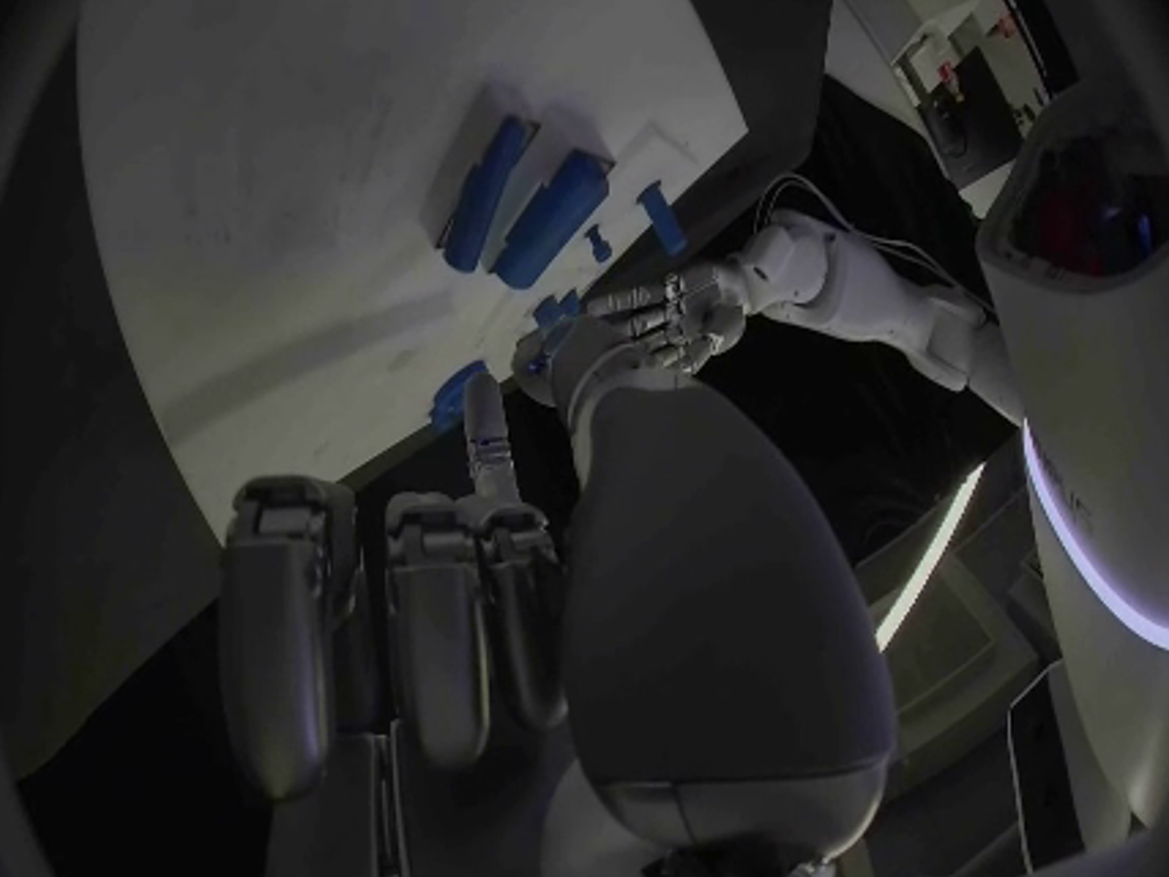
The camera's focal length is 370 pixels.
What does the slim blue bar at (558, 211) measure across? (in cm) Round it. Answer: 2
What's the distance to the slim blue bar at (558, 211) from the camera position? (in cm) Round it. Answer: 14
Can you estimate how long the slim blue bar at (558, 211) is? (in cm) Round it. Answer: 6
